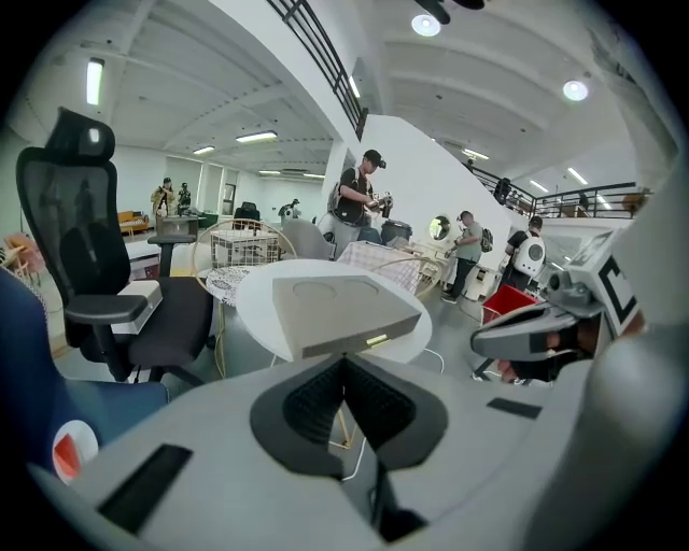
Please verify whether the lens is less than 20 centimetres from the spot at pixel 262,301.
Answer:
no
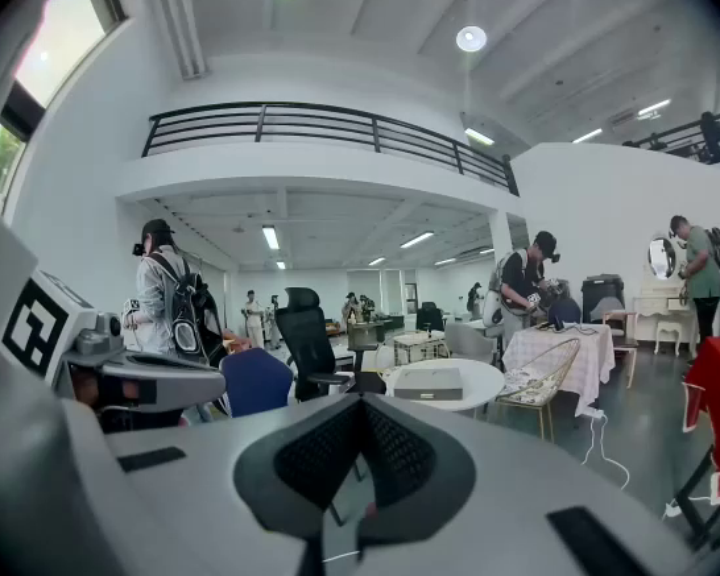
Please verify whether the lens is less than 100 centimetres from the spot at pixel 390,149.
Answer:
no
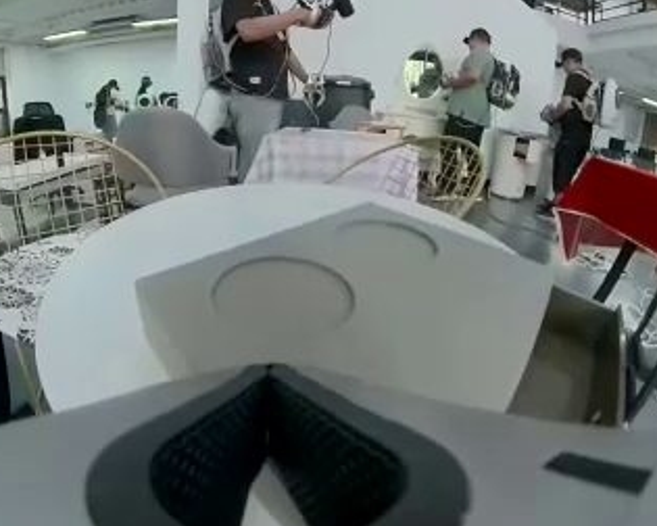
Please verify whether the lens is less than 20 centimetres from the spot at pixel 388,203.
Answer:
no
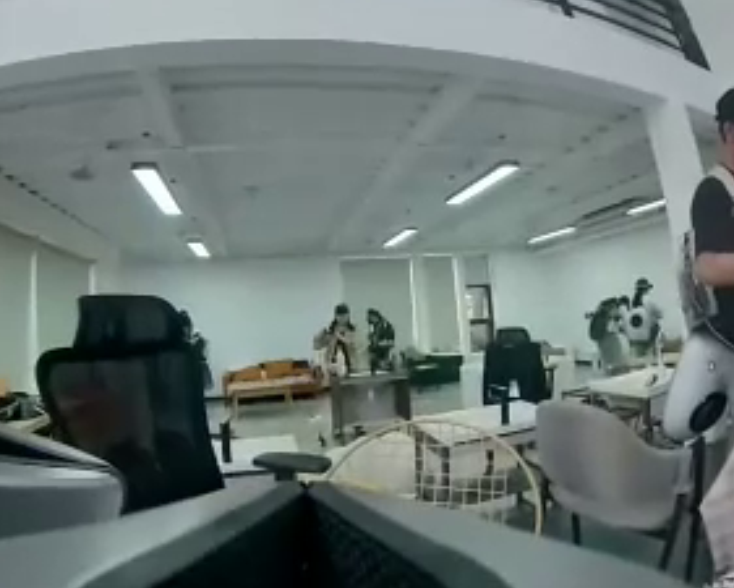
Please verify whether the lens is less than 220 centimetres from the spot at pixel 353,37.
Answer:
yes
